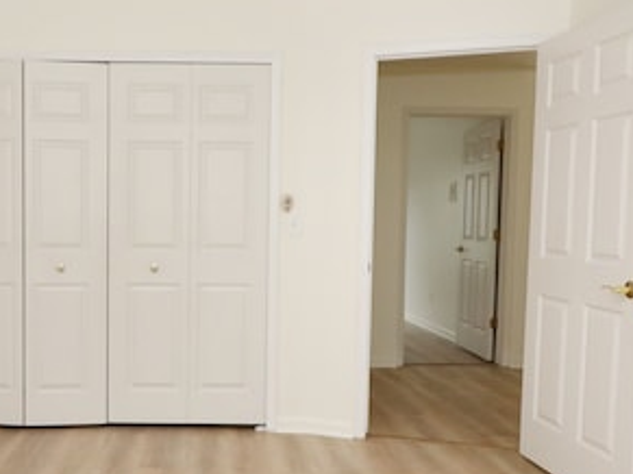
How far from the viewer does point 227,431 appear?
3.54m

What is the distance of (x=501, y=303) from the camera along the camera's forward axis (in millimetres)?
5812

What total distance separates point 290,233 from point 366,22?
3.96ft

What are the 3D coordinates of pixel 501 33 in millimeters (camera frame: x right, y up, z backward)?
(897, 1023, -3503)

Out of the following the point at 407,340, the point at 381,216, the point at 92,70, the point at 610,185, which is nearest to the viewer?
the point at 610,185

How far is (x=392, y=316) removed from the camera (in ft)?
18.2

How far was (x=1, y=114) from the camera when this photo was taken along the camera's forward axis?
329 cm

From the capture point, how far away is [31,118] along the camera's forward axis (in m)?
3.32

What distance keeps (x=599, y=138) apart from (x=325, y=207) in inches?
52.2

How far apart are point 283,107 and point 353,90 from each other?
39 centimetres

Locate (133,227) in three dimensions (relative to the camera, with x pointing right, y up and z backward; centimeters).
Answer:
(-105, 5, -346)

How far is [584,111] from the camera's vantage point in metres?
3.04

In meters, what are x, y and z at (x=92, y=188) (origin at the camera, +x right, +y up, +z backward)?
(-1.26, 0.27, -3.39)

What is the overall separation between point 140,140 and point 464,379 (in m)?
3.24

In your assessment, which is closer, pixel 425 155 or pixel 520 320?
pixel 520 320

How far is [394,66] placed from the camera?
5.18 meters

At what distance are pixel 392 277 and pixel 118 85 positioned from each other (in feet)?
9.70

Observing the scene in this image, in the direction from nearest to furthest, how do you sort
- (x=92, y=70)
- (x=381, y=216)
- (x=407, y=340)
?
(x=92, y=70), (x=381, y=216), (x=407, y=340)

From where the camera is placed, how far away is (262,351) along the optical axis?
3596 mm

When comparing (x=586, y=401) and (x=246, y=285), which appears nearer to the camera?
(x=586, y=401)

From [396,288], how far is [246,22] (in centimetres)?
275

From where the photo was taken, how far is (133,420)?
11.4 ft

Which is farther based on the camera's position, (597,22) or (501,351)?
(501,351)
